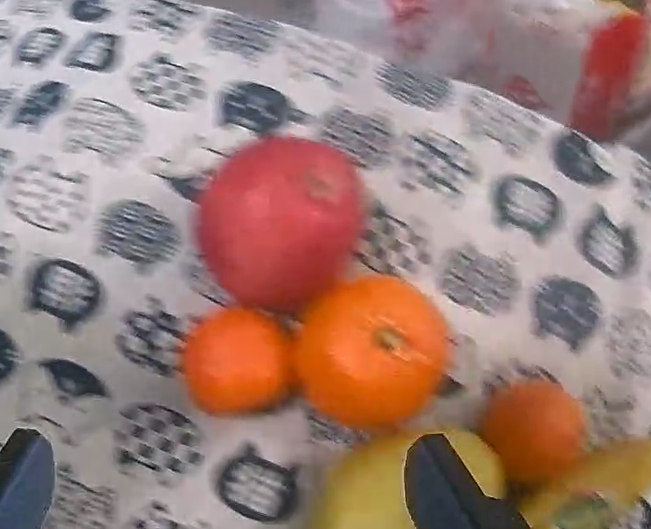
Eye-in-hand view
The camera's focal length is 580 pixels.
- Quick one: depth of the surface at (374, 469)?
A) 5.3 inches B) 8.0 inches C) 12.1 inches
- B
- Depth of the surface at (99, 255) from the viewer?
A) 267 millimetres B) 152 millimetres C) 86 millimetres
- A
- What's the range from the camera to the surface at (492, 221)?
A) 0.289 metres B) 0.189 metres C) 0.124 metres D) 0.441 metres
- A
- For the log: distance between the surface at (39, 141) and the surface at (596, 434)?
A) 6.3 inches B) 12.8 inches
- B
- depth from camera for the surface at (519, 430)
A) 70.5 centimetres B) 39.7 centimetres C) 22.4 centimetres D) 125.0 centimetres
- C
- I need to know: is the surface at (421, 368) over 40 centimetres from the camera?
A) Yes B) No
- B
